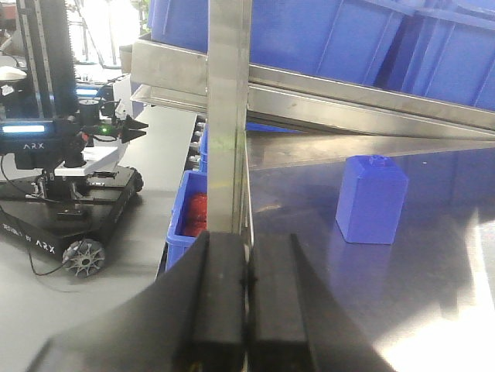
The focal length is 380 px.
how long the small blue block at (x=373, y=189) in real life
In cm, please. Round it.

8 cm.

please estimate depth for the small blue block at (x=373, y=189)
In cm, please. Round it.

I'd say 34 cm.

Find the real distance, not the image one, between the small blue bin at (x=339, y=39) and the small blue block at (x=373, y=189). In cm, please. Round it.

They're about 46 cm apart.

